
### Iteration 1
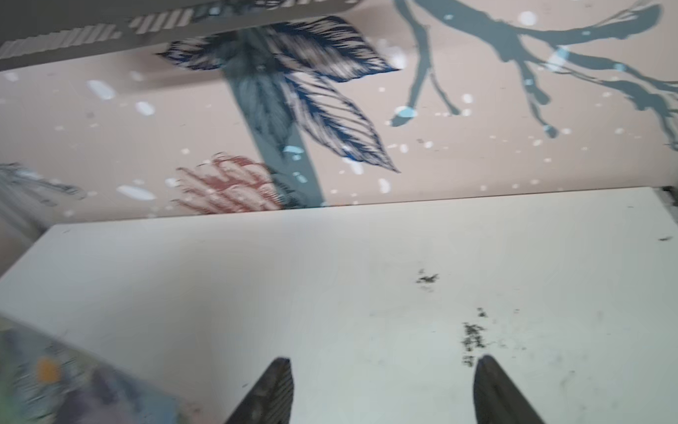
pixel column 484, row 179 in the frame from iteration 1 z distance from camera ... 51 centimeters.

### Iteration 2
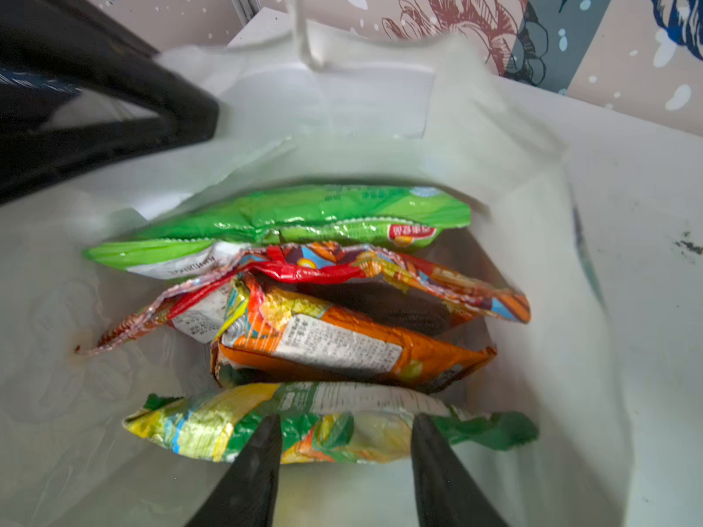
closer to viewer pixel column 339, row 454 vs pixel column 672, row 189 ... Pixel column 339, row 454.
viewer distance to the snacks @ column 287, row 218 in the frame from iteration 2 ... 13 centimeters.
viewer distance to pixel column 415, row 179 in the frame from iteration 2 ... 14 centimeters.

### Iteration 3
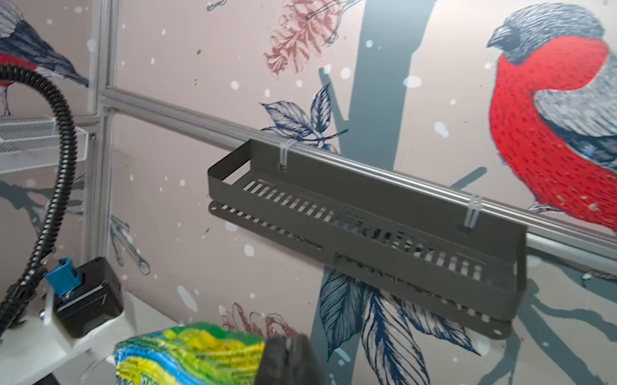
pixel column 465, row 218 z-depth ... 50 centimeters.
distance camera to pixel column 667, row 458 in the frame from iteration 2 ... 26 centimeters.

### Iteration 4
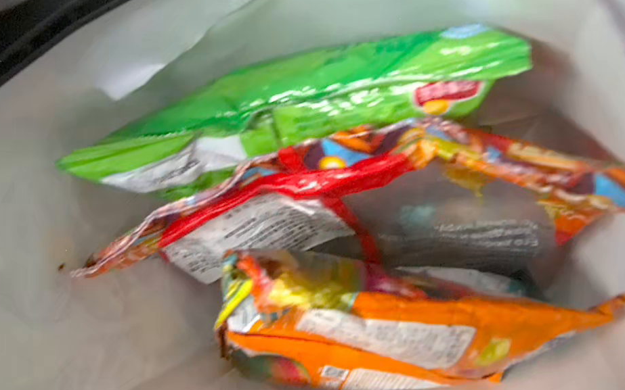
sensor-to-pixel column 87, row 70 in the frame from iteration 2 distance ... 7 centimeters.
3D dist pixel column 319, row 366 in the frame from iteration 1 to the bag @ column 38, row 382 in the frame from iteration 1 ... 25 centimeters.
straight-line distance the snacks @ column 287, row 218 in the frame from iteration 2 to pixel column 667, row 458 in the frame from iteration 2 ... 37 centimeters.
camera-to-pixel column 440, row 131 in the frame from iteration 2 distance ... 11 centimeters.
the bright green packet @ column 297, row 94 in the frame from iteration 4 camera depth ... 15 centimeters.
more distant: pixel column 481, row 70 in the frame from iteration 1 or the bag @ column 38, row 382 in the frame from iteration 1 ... Pixel column 481, row 70 in the frame from iteration 1.
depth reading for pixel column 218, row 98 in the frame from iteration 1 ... 52 centimeters.
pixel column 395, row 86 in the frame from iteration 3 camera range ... 55 centimeters.
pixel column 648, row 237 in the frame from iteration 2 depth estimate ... 33 centimeters.
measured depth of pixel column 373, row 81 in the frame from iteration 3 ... 57 centimeters.
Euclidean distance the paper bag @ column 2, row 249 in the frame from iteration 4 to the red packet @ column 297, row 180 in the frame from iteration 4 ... 11 centimeters.
